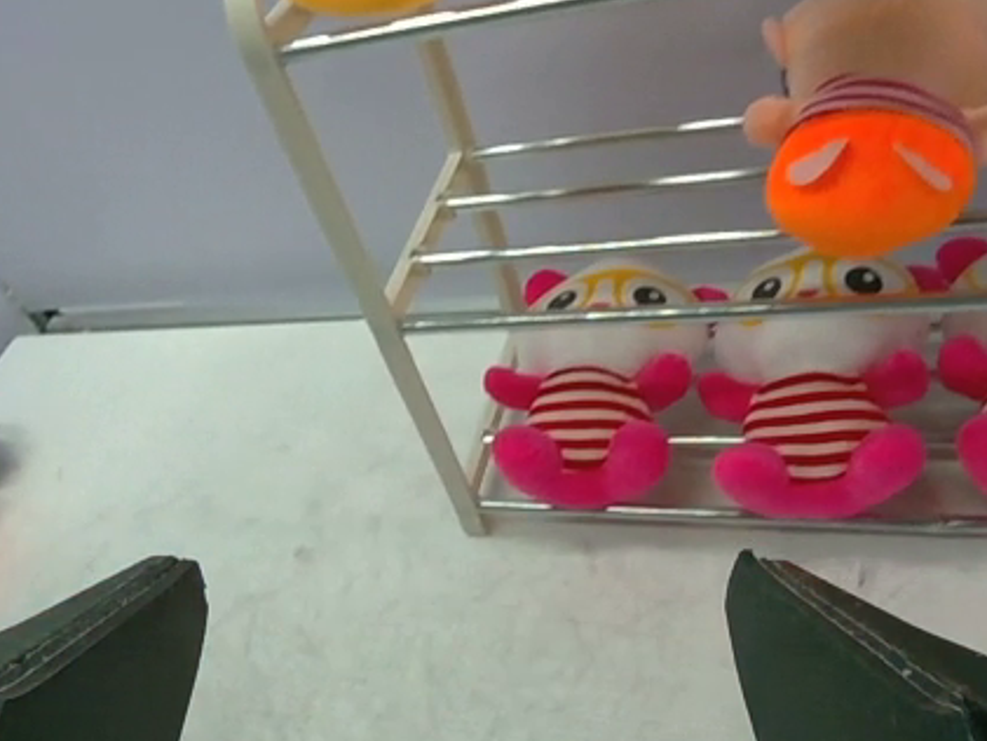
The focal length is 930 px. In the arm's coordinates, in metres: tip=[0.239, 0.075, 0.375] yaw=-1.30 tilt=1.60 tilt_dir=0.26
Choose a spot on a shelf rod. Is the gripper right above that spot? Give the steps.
Shelf rod: at (556, 3)
Going straight down, the gripper lands: below the image
Error right in the image ≈ 0.028 m
Error up in the image ≈ 0.276 m
Image right, in the arm's axes = (cos(yaw), sin(yaw)) = (cos(-1.30), sin(-1.30)) = (0.267, -0.964)
Image up, in the arm's axes = (-sin(yaw), cos(yaw)) = (0.964, 0.267)
Move = error right * image right + error up * image up = 0.028 * (0.267, -0.964) + 0.276 * (0.964, 0.267) = (0.274, 0.047) m
New position = tip + move = (0.239, 0.075) + (0.274, 0.047) = (0.513, 0.122) m
Length of the move = sqrt(0.274^2 + 0.047^2) = 0.278 m
Lined up (within 0.02 m)? 0.278 >= 0.02, so no
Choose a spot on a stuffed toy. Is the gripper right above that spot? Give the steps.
Stuffed toy: at (896, 59)
Going straight down, the gripper lands: below the image
Error right in the image ≈ 0.168 m
Error up in the image ≈ 0.321 m
Image right, in the arm's axes = (cos(yaw), sin(yaw)) = (cos(-1.30), sin(-1.30)) = (0.267, -0.964)
Image up, in the arm's axes = (-sin(yaw), cos(yaw)) = (0.964, 0.267)
Move = error right * image right + error up * image up = 0.168 * (0.267, -0.964) + 0.321 * (0.964, 0.267) = (0.354, -0.076) m
New position = tip + move = (0.239, 0.075) + (0.354, -0.076) = (0.593, -0.001) m
Length of the move = sqrt(0.354^2 + (-0.076)^2) = 0.362 m
Lined up (within 0.02 m)? 0.362 >= 0.02, so no
